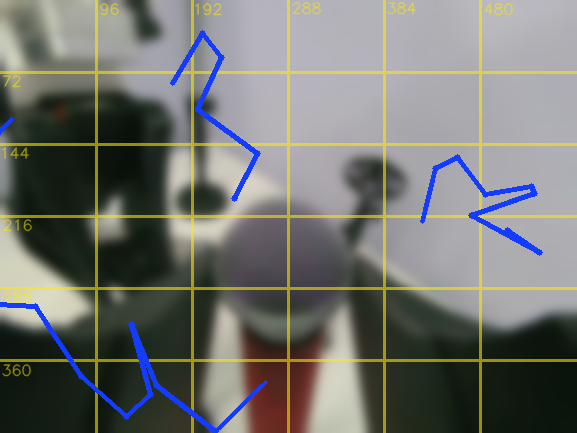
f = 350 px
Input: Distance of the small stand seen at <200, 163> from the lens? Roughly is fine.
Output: The small stand seen at <200, 163> sits about 69 centimetres away.
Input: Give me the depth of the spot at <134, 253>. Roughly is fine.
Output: The depth is 22 centimetres.
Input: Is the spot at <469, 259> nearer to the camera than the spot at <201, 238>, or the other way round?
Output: Pretty sure it's the spot at <469, 259>.
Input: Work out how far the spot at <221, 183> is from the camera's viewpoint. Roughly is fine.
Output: The spot at <221, 183> sits about 82 centimetres away.
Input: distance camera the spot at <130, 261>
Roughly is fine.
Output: The camera is 22 centimetres from the spot at <130, 261>.
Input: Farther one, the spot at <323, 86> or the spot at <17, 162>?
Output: The spot at <323, 86> sits farther back.
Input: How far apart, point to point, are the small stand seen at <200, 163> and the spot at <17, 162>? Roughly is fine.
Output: roughly 51 centimetres
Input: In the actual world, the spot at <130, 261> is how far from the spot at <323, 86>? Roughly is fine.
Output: About 54 centimetres, straight-line.
